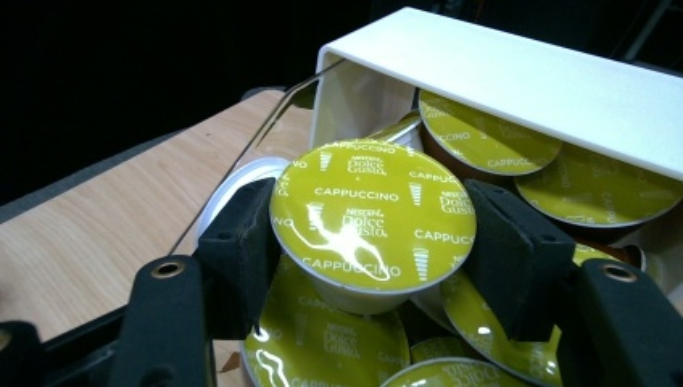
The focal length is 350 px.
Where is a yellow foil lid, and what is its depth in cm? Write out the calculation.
Pixel: (372, 210)
Endpoints: (273, 198), (474, 235)
Size in the image = √((474 − 273)² + (235 − 198)²) = 204 px
True size ≈ 4.5 cm
Distance = focal length × true size / size in the image = 350 × 4.5 / 204 = 7.7 cm
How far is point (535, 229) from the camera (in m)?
0.068
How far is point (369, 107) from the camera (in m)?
0.183
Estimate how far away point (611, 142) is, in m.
0.097
